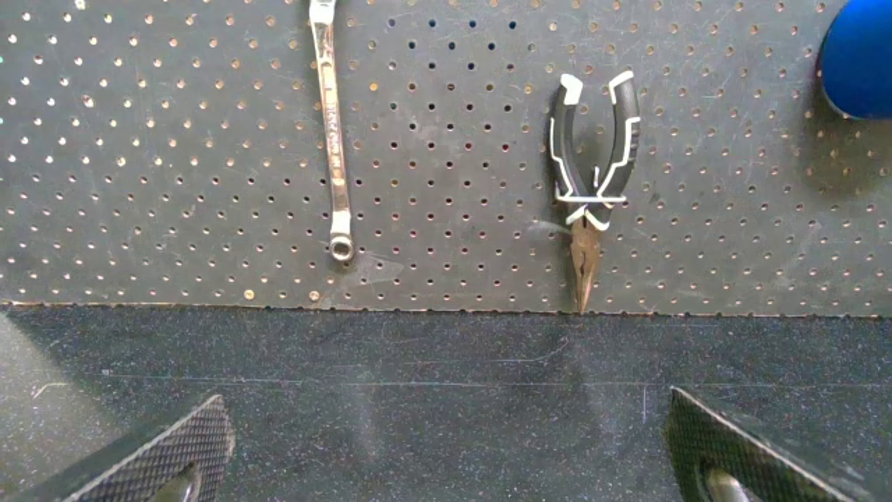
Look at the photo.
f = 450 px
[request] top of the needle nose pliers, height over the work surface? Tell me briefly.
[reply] Its top is 17.7 centimetres up.
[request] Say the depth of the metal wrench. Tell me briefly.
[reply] It's 34.6 centimetres away.
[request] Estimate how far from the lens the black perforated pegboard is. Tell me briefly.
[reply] Close to 31.9 centimetres.
